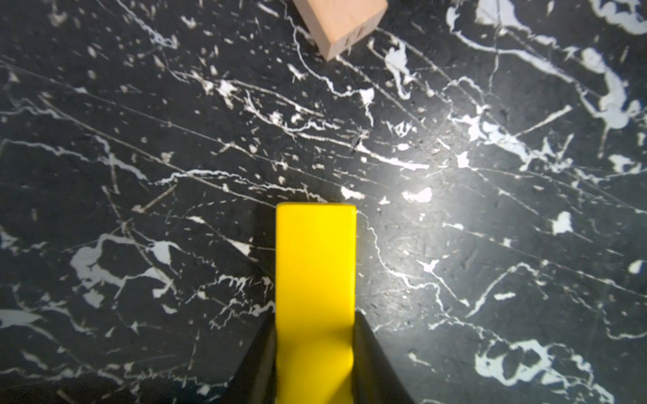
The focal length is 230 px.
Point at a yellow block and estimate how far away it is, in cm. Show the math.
Location: (315, 228)
Edges: (275, 303), (354, 304)
Apparent span = √((354 - 275)² + (304 - 303)²) = 79 px
True span ≈ 2.7 cm
Distance from the camera = focal length · true span / apparent span = 230 · 2.7 / 79 = 7.9 cm
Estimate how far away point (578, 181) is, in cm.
11.0
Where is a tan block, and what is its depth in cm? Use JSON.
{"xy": [340, 21], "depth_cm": 7.9}
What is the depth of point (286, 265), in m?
0.077
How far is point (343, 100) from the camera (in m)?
0.096
